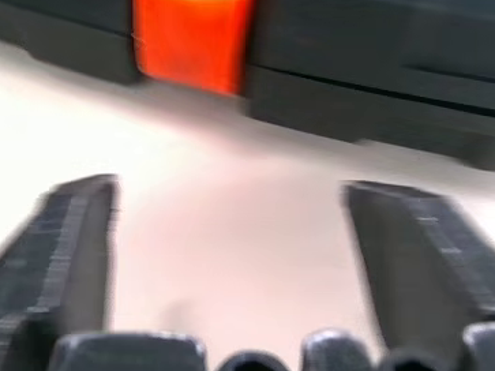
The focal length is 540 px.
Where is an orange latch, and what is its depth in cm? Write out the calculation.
Pixel: (191, 25)
Endpoints: (134, 15), (246, 32)
Size in pixels = sqrt((246 - 134)**2 + (32 - 15)**2) = 113 px
Real size ~ 3.1 cm
Depth = focal length * real size / size in pixels = 540 * 3.1 / 113 = 14.8 cm
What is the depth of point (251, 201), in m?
0.160
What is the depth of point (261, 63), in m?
0.144
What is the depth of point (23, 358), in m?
0.064
